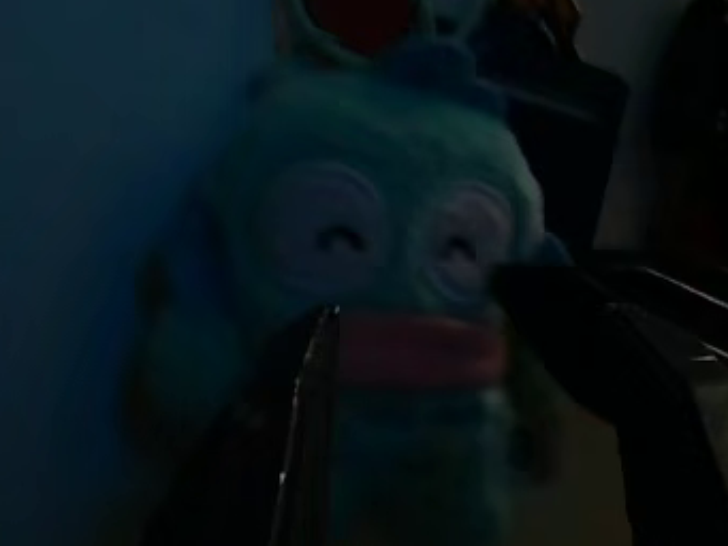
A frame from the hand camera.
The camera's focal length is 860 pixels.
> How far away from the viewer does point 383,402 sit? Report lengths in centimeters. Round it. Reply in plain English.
It's about 17 cm away.
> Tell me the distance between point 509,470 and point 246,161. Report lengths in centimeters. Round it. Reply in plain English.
8 cm
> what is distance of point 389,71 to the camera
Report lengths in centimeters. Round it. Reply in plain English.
Point 389,71 sits about 18 cm away.
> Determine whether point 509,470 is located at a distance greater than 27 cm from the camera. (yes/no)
no
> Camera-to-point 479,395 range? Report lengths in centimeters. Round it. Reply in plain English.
Somewhere near 17 cm.
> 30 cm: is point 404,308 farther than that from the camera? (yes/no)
no
